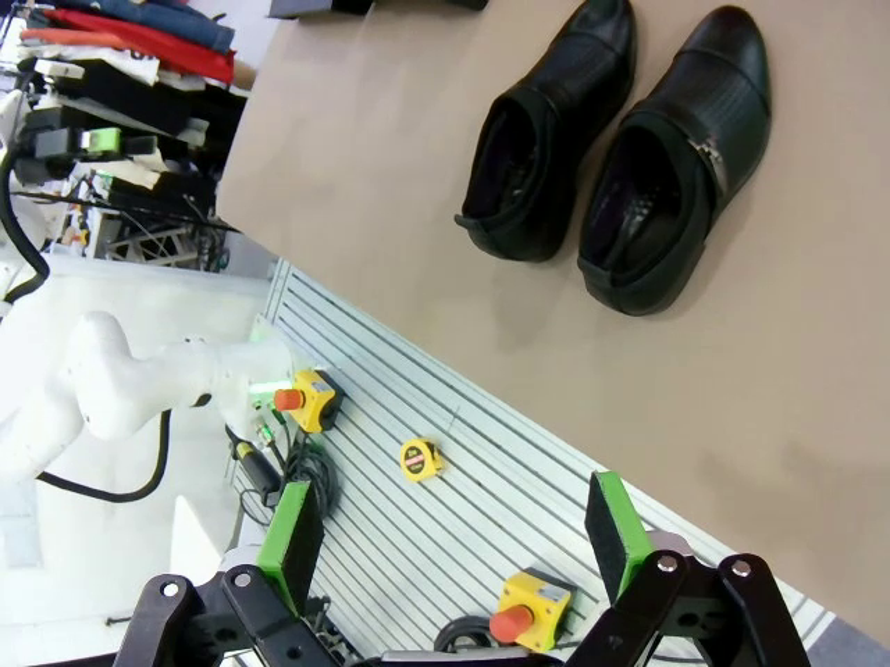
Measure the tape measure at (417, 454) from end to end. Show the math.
True size ≈ 5.8 cm
Edge pixels: (412, 439), (427, 478)
Size in the image = sqrt((427 - 412)^2 + (478 - 439)^2) = 42 px
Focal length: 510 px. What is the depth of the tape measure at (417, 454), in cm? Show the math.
Depth = focal length * true size / size in the image = 510 * 5.8 / 42 = 70.4 cm
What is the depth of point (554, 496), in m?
0.572
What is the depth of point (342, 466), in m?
0.821
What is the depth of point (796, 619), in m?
0.372
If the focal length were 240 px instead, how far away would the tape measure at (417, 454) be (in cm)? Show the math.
Depth = focal length * true size / size in the image = 240 * 5.8 / 42 = 33.1 cm
